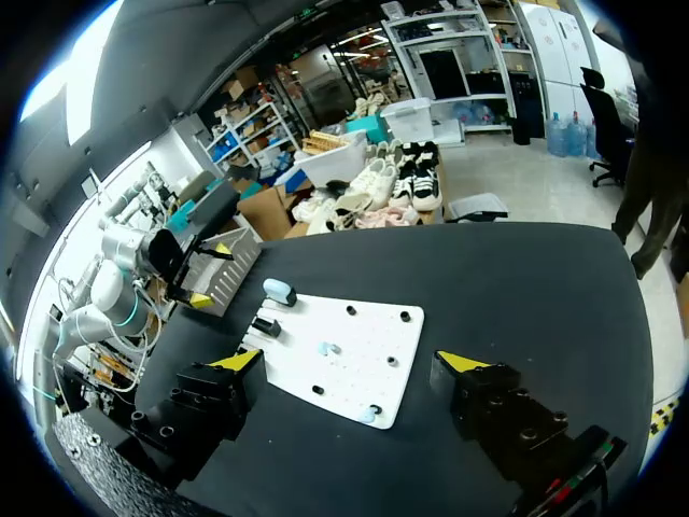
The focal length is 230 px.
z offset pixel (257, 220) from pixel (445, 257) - 53 in.
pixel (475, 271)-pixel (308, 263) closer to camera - Pixel (475, 271).
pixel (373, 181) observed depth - 37 in.
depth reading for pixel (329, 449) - 8 in.
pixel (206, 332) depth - 18 in.
